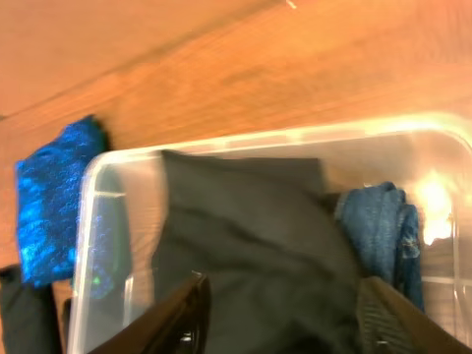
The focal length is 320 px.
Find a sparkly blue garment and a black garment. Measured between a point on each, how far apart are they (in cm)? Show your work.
Sparkly blue garment: pixel (51, 171), depth ≈ 43.6 cm
Black garment: pixel (31, 335), depth ≈ 46.1 cm
Gap across the image ≈ 24.4 cm
Depth gap = 46.1 - 43.6 = 2.5 cm
Total distance = sqrt(gap across the image^2 + depth gap^2) = sqrt(24.4^2 + 2.5^2) = 24.5 cm
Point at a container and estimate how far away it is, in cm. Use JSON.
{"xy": [422, 151], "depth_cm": 15.2}
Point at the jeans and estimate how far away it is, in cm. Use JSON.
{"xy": [377, 217], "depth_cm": 20.2}
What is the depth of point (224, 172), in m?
0.205
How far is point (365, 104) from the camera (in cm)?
29.4
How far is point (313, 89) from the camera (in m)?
0.322
